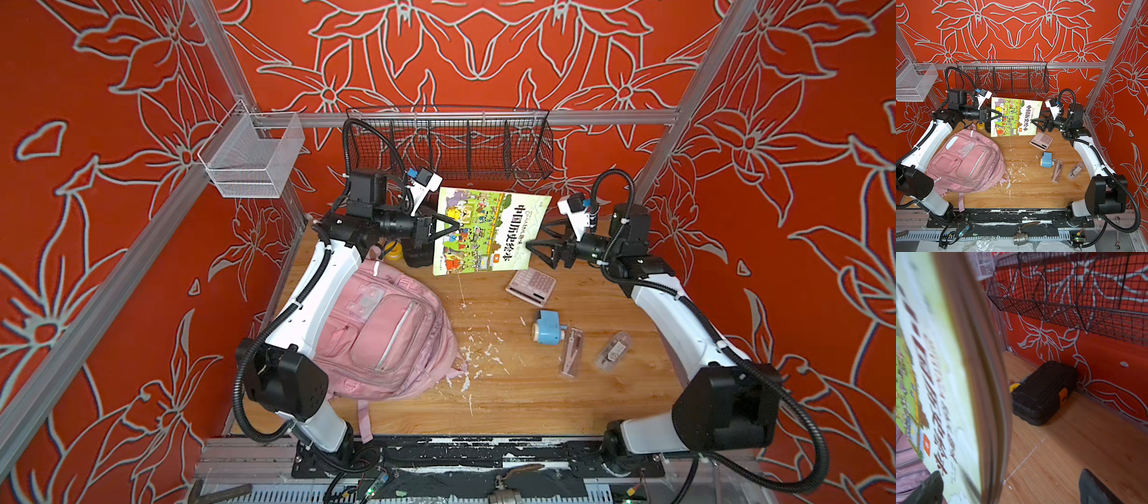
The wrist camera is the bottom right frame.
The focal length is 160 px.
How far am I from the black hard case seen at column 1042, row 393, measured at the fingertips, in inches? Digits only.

16.2

